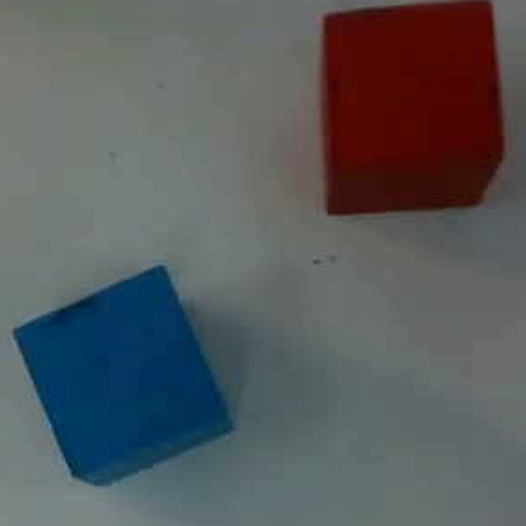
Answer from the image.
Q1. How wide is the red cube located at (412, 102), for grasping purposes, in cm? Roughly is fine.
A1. 5 cm

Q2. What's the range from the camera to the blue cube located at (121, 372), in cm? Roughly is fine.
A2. 33 cm

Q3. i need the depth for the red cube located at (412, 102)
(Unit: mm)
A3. 331 mm

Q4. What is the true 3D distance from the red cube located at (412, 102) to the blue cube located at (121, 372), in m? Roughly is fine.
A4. 0.12 m

